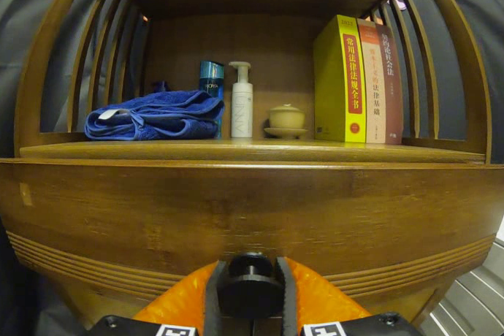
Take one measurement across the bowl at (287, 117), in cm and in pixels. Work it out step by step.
Physical size ≈ 8.3 cm
Edges: (269, 116), (304, 116)
Size in the image = 304 - 269 = 35 px
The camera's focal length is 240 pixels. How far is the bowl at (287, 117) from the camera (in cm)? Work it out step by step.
Depth = focal length * physical size / size in the image = 240 * 8.3 / 35 = 56.9 cm
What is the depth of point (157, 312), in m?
0.08
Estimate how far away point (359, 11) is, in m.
0.44
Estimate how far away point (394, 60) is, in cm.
37.5
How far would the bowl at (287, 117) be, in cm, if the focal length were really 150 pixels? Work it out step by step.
Depth = focal length * physical size / size in the image = 150 * 8.3 / 35 = 35.6 cm
